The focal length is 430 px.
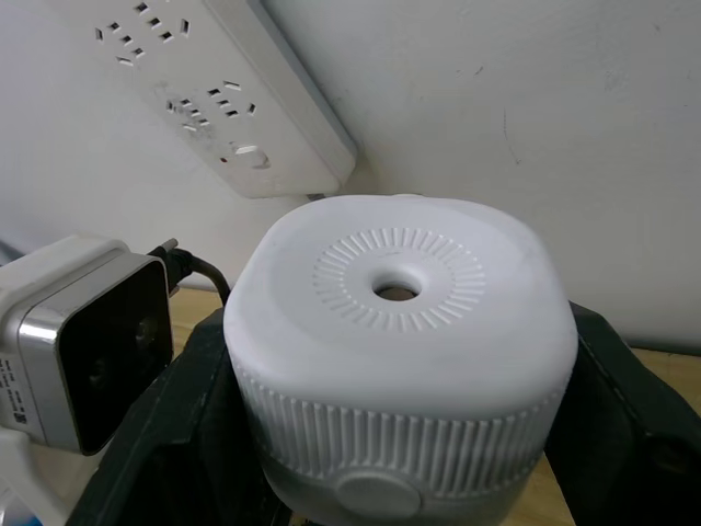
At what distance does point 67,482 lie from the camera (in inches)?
4.20

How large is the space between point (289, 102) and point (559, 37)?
0.108 metres

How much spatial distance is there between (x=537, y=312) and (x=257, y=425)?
47 millimetres

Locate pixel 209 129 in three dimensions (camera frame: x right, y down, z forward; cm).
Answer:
(-7.2, -6.6, 21.4)

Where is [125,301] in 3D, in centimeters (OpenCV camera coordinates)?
(-5.8, 1.1, 10.8)

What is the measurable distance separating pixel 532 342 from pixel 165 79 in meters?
0.198

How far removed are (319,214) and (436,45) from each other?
0.377 ft

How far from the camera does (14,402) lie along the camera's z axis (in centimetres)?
9.5

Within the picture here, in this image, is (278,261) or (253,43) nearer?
(278,261)

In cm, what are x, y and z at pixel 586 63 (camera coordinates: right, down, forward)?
(8.4, -7.1, 15.1)

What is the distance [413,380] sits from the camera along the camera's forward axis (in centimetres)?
5.7

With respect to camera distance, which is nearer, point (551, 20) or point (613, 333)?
point (613, 333)

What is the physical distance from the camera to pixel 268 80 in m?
0.179

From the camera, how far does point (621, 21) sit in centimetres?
13.6

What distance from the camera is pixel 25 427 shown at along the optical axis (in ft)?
0.321

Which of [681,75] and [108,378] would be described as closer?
[108,378]

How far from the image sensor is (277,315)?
0.066 metres

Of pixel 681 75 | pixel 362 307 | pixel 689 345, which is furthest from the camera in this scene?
pixel 689 345

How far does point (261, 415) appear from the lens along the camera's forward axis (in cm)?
6.5

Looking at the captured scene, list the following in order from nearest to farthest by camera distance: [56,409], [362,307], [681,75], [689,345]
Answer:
[362,307] → [56,409] → [681,75] → [689,345]

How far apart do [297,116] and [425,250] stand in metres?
0.132

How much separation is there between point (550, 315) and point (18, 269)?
0.374 ft

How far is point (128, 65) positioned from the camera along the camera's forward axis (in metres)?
0.194
